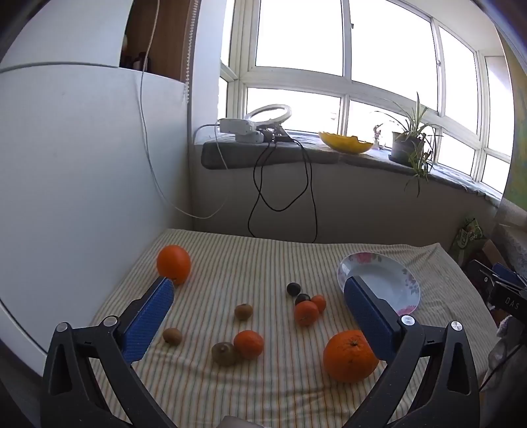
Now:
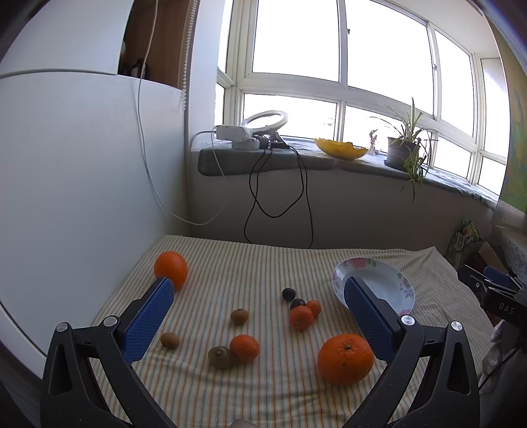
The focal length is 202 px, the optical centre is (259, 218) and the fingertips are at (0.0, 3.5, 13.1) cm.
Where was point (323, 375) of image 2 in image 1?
[328, 372]
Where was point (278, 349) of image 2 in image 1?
[283, 345]
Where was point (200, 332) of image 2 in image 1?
[203, 328]
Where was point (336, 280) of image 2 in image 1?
[341, 274]
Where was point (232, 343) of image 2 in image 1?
[236, 339]
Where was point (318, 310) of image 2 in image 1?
[323, 305]
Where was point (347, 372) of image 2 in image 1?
[353, 369]
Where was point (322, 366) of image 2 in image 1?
[328, 363]
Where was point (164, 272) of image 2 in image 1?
[167, 266]
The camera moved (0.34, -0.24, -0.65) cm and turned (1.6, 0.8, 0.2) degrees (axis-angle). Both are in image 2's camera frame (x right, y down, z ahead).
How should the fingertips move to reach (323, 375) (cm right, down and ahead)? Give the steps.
Same point in image 1: (328, 372)
Lens distortion: too large to triangulate
Estimated depth ≈ 17.8 cm
Right of the camera ≈ 7.6 cm
Down from the camera ≈ 18.8 cm
From the fingertips = (right, down, depth) - fingertips = (7.6, 18.8, 17.8) - (0.0, 3.5, 13.1) = (7.6, 15.3, 4.7) cm
Between the fingers? no
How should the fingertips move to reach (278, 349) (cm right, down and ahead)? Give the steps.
Same point in image 1: (283, 345)
Lens distortion: too large to triangulate
Estimated depth ≈ 23.0 cm
Right of the camera ≈ 2.5 cm
Down from the camera ≈ 17.8 cm
From the fingertips = (right, down, depth) - fingertips = (2.5, 17.8, 23.0) - (0.0, 3.5, 13.1) = (2.5, 14.3, 9.9) cm
Between the fingers? no
